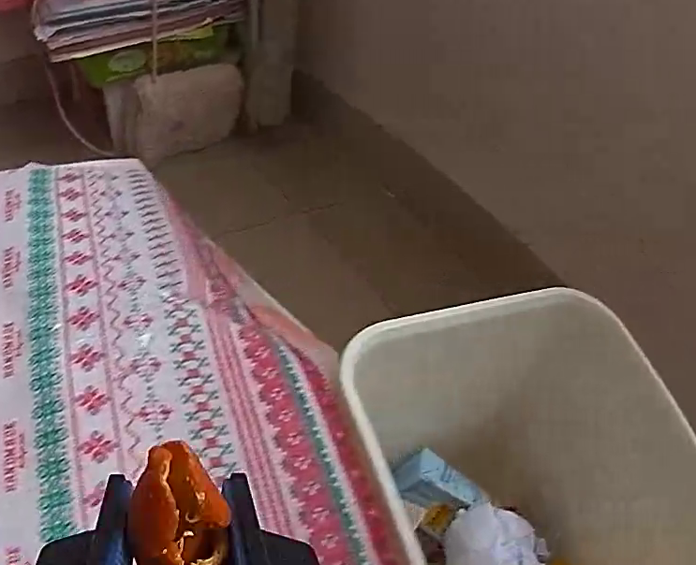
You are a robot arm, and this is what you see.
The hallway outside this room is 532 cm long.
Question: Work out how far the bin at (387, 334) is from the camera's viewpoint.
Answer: 342 mm.

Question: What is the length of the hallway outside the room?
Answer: The hallway is 532 cm long.

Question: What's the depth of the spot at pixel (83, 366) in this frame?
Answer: 283 mm.

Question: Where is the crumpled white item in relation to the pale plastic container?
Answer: Inside it, near the bottom.

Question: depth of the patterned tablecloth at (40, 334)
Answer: 289 mm.

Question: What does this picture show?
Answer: A dark gripper holds a wrinkled orange item over a table with a patterned cloth, beside an open pale bin with some rubbish in it.

